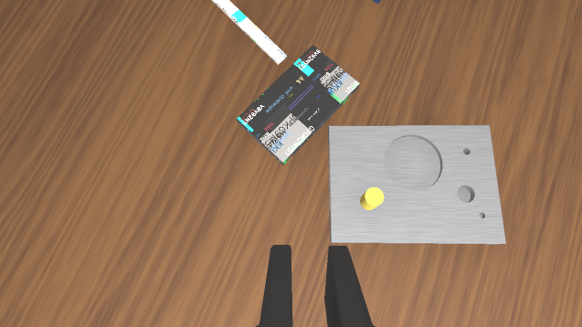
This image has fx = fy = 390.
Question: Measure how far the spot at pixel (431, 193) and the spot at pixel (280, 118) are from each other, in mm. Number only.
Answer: 123

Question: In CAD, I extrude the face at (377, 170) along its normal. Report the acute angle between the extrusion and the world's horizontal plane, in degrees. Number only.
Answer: 90

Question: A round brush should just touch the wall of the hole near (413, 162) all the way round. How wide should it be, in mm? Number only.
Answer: 42

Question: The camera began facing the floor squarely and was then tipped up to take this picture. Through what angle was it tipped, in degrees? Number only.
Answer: 13

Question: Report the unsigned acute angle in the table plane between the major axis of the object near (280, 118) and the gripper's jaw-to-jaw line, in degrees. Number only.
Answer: 47

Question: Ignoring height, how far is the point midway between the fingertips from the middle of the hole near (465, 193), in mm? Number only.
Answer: 123

